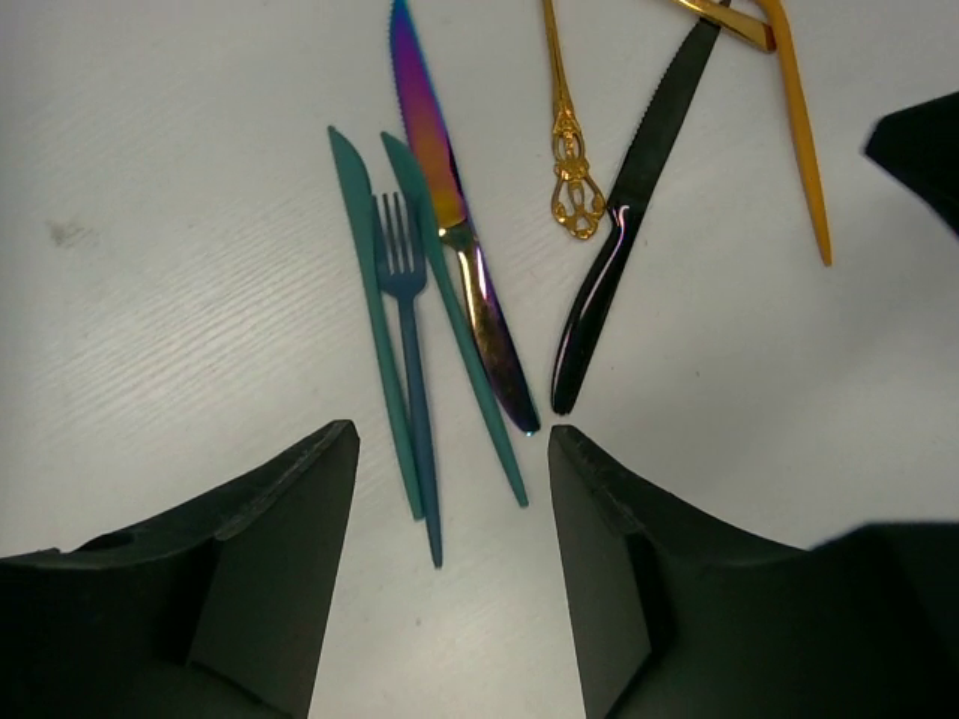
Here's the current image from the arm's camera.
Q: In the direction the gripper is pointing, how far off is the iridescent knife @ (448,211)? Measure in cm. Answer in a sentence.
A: Counting only the direction the gripper points, the iridescent knife @ (448,211) is ahead of the jaw tips by 15 centimetres.
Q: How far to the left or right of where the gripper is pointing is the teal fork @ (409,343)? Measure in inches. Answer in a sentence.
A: In the left-right direction, the teal fork @ (409,343) is displaced from the claw by 1 inch left.
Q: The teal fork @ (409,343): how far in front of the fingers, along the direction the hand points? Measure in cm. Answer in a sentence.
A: Looking down the gripper's axis, the fingertips are behind the teal fork @ (409,343) by 10 centimetres.
